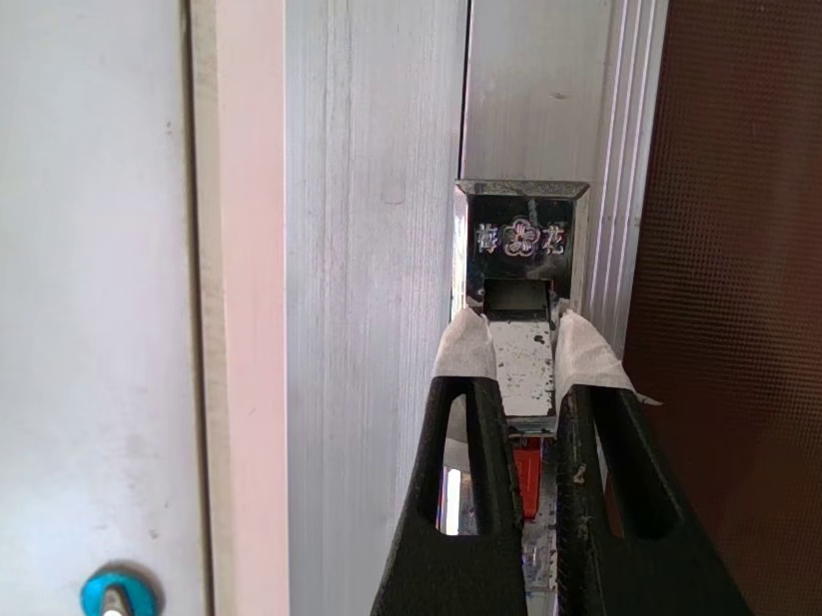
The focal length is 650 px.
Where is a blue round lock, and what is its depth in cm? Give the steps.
Pixel: (123, 582)
Opposite edges: (81, 603), (157, 603)
Apparent span = 157 - 81 = 76 px
Real span ≈ 3.2 cm
Distance = focal length × real span / apparent span = 650 × 3.2 / 76 = 27.4 cm
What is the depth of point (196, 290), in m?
0.228
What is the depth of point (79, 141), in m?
0.215
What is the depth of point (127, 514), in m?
0.254
